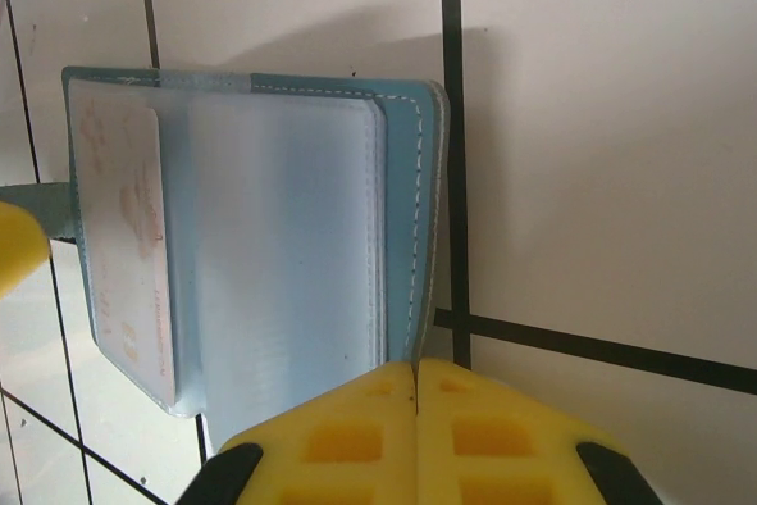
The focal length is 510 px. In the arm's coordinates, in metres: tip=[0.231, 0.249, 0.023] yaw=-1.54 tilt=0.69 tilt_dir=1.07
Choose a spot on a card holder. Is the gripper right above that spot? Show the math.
Card holder: pixel (279, 196)
Spot straight below the gripper: (452, 363)
Error right in the picture ~ -0.031 m
Error up in the picture ~ 0.035 m
Picture right, in the arm's axes = (cos(yaw), sin(yaw)) = (cos(-1.54), sin(-1.54)) = (0.031, -1.000)
Picture up, in the arm's axes = (-sin(yaw), cos(yaw)) = (1.000, 0.031)
Move = error right * picture right + error up * picture up = -0.031 * (0.031, -1.000) + 0.035 * (1.000, 0.031) = (0.034, 0.032) m
Goal = tip + move = (0.231, 0.249) + (0.034, 0.032) = (0.265, 0.281) m
Length of the move = sqrt(0.034**2 + 0.032**2) = 0.047 m
Lined up (within 0.02 m)? 0.047 >= 0.02, so no
